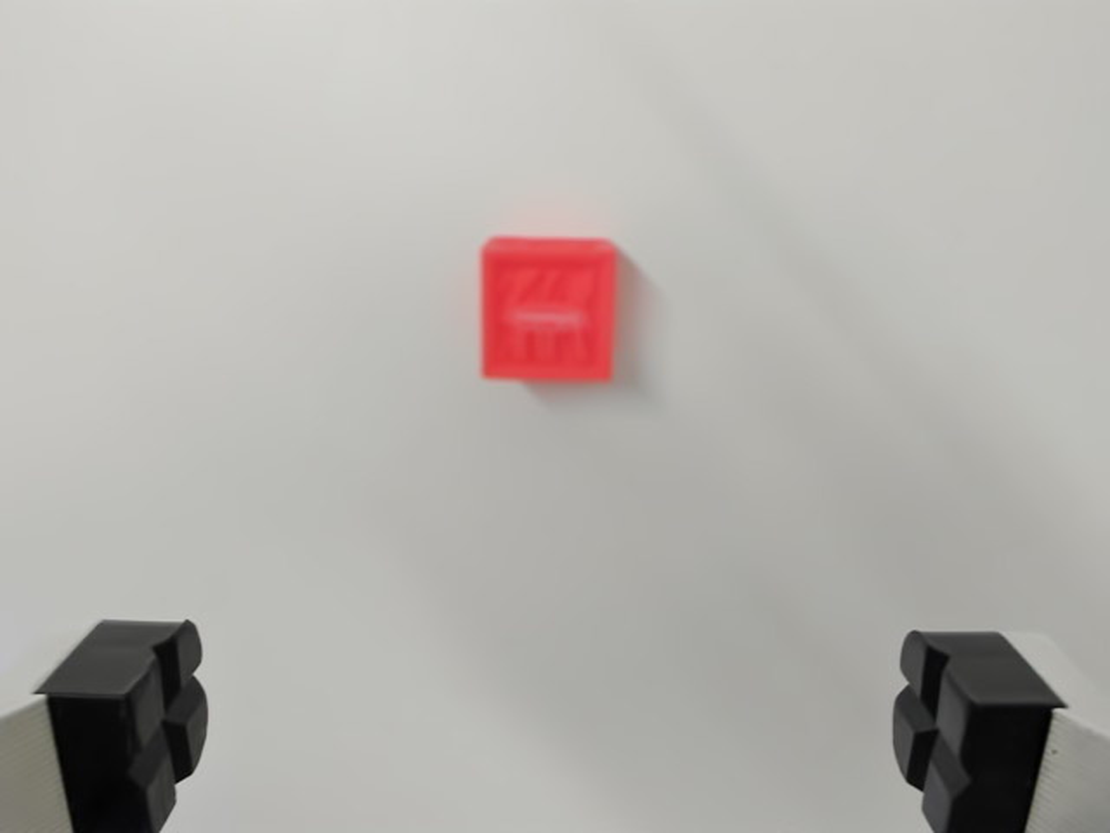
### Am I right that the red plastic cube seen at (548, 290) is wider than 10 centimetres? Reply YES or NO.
NO

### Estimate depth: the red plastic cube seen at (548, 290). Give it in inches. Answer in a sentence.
The range from the camera to the red plastic cube seen at (548, 290) is 13.8 inches.

